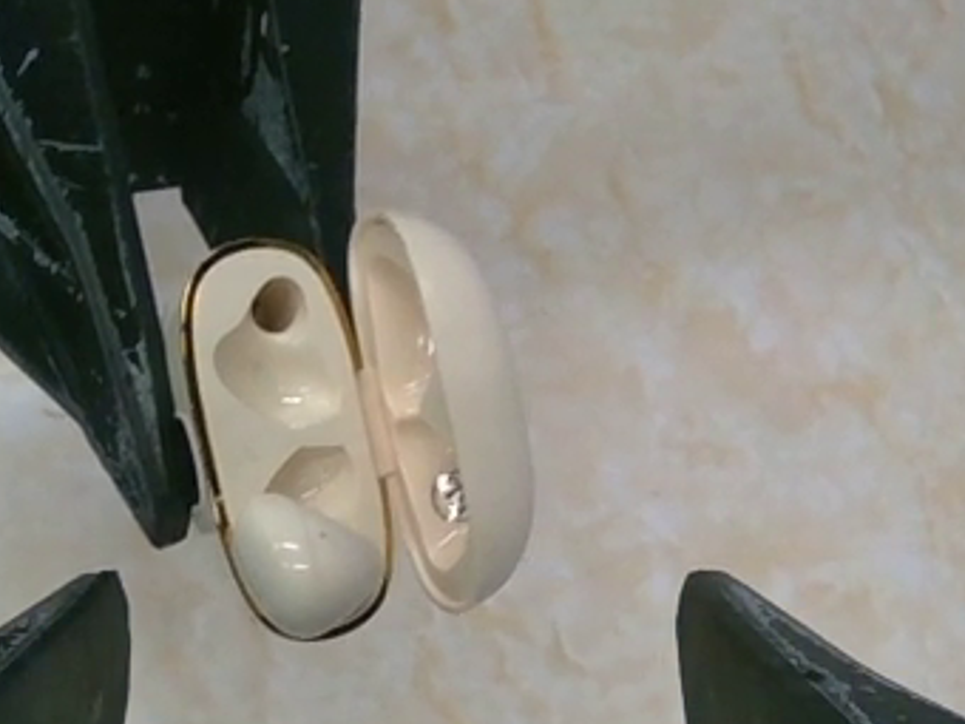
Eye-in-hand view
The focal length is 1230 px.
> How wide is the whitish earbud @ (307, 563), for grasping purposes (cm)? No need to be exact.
Somewhere near 2 cm.
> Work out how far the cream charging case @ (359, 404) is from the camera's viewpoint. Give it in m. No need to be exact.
Maybe 0.16 m.
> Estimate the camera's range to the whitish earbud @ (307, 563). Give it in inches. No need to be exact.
I'd estimate 6 in.
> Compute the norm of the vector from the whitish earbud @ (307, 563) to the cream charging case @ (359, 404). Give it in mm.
Around 22 mm.
